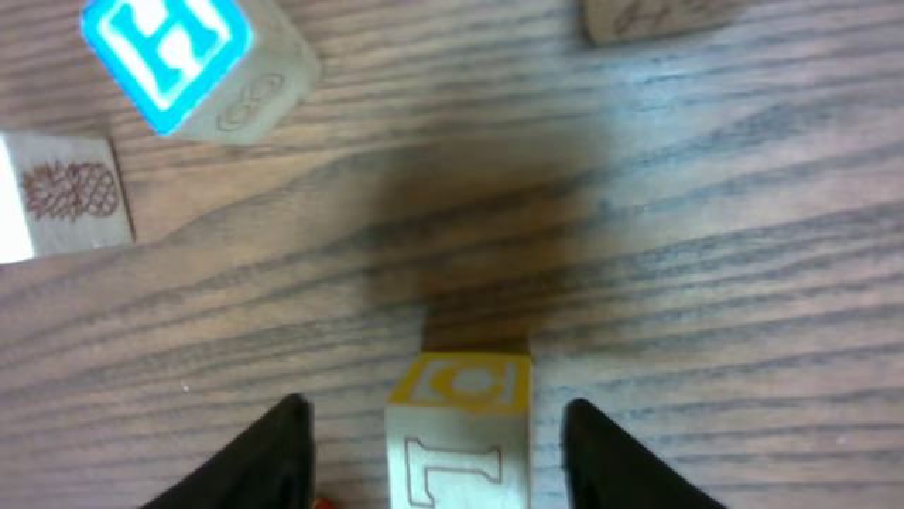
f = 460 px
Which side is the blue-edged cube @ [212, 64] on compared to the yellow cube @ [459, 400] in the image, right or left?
left

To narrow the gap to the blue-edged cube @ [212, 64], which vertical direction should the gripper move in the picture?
up

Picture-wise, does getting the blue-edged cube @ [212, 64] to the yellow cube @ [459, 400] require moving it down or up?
down

